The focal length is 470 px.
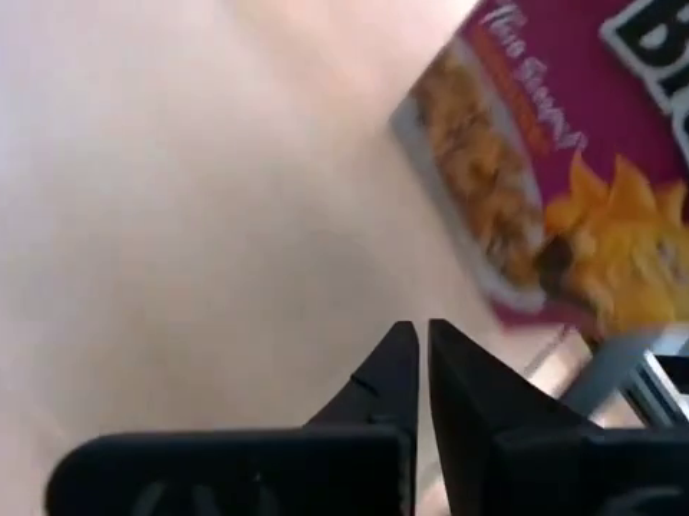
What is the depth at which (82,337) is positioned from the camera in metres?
0.242

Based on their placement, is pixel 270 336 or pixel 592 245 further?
pixel 270 336

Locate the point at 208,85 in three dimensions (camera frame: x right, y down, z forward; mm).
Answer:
(-79, -102, 281)

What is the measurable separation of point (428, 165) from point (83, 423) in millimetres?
211

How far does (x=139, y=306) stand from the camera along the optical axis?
0.823ft

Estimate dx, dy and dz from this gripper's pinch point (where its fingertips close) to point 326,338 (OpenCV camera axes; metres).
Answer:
(-0.029, 0.029, 0.166)

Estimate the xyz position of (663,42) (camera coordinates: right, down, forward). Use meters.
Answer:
(0.048, -0.033, 0.066)

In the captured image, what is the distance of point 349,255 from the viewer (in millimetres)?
286

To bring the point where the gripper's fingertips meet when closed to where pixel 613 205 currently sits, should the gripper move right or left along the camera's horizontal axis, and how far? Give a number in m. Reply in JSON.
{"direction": "right", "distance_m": 0.032}

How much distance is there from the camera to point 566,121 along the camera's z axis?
0.087 meters

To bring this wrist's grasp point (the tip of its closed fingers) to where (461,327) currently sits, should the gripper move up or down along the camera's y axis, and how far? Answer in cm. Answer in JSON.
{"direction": "down", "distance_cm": 2.7}

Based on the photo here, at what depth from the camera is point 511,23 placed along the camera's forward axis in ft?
0.296

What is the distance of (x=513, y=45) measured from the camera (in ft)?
0.301

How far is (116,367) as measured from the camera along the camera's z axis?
0.797ft

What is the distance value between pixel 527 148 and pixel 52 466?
9.90 inches

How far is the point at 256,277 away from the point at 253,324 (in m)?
0.027

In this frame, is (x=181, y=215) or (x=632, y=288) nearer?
(x=632, y=288)

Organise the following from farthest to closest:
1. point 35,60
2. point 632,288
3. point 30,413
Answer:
point 35,60 > point 30,413 > point 632,288

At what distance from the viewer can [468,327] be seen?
0.982 ft

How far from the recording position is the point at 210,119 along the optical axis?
27.8 cm

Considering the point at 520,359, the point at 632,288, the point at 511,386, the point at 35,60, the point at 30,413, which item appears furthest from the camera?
the point at 520,359

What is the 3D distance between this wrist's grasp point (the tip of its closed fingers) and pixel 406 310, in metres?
0.184

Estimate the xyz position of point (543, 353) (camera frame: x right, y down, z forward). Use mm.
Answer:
(138, 66, 311)

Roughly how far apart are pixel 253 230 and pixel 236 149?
49 millimetres

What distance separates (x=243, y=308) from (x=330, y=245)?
63mm

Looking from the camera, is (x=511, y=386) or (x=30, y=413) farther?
(x=30, y=413)

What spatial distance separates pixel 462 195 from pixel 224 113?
0.198 m
